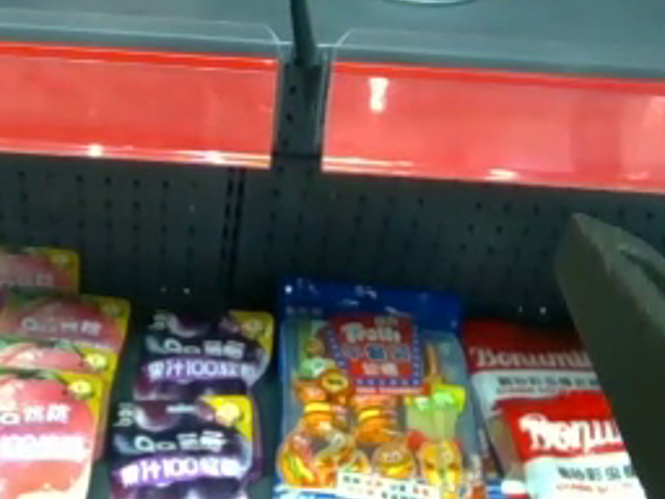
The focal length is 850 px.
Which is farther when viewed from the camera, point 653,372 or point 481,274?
point 481,274

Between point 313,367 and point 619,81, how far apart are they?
0.423 meters

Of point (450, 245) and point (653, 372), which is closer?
point (653, 372)

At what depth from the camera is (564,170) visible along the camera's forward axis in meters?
0.329

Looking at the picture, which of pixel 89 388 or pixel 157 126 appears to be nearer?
pixel 157 126

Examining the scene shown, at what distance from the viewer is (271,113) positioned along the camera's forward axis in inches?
12.17

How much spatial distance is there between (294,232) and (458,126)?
0.437 metres

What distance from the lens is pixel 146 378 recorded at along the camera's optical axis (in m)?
0.689

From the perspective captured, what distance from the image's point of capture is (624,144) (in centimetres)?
32.9

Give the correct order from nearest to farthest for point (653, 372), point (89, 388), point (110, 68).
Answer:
point (653, 372) → point (110, 68) → point (89, 388)

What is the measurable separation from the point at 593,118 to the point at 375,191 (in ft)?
1.330

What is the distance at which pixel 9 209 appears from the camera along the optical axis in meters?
0.699

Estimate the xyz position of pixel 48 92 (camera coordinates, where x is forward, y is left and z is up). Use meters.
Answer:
(0.294, 0.102, 0.057)

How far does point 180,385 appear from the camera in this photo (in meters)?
0.685

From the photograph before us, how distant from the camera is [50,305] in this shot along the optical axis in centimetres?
72.4

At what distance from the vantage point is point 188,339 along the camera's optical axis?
2.373 feet

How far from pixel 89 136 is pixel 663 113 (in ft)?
0.676

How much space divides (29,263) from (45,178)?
9.3 centimetres

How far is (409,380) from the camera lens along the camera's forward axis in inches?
27.88

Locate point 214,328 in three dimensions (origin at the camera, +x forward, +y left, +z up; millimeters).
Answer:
(737, 104, -71)

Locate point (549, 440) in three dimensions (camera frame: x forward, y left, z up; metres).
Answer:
(0.683, -0.163, -0.148)

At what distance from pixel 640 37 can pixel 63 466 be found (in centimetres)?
46.4

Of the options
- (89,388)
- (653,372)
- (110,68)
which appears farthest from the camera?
(89,388)
